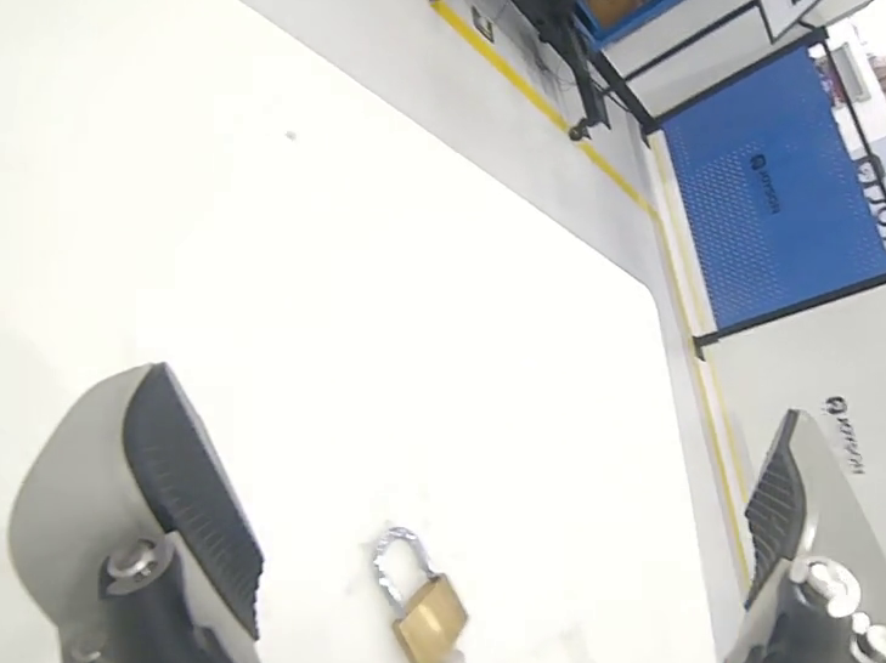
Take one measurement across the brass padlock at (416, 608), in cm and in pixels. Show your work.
Real size ≈ 3.6 cm
Edges: (397, 618), (453, 590)
Apparent size = sqrt((453 - 397)^2 + (618 - 590)^2) = 63 px
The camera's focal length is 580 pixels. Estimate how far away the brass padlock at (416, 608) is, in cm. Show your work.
Depth = focal length * real size / apparent size = 580 * 3.6 / 63 = 33.1 cm
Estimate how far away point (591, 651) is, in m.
0.465
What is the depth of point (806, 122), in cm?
310.7
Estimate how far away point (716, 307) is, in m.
3.328
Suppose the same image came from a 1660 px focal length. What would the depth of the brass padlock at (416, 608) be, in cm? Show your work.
Depth = focal length * real size / apparent size = 1660 * 3.6 / 63 = 94.9 cm
